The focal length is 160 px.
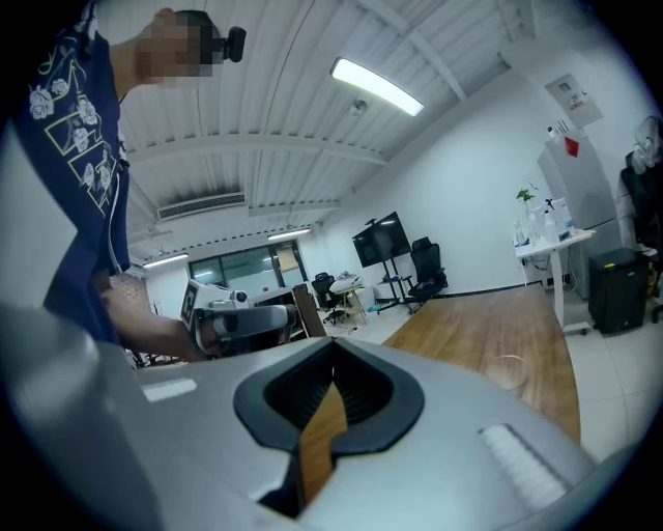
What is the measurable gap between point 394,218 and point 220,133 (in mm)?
2667

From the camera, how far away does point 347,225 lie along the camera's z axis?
393.6cm

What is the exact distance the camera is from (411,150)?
6.979ft

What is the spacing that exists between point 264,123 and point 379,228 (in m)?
2.347

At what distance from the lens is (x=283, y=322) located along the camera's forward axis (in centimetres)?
15.5

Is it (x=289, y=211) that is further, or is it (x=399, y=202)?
(x=289, y=211)

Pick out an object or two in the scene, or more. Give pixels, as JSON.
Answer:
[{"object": "glass", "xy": [507, 370]}]

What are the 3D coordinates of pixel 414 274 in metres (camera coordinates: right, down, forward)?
(1.446, 0.227, 2.607)

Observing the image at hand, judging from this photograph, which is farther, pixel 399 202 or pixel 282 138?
pixel 399 202

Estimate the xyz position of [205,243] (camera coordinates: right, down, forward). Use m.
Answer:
(-3.478, -0.500, 3.518)

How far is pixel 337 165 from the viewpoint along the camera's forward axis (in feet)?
8.551

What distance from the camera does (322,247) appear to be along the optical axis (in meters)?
4.862

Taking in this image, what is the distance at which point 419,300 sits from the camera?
265.7 cm

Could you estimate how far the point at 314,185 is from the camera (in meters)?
3.021

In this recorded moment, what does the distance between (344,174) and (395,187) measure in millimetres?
1072

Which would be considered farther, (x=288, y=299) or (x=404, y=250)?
(x=404, y=250)

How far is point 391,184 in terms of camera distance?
2.640 meters

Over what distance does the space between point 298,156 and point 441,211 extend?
2.320 metres
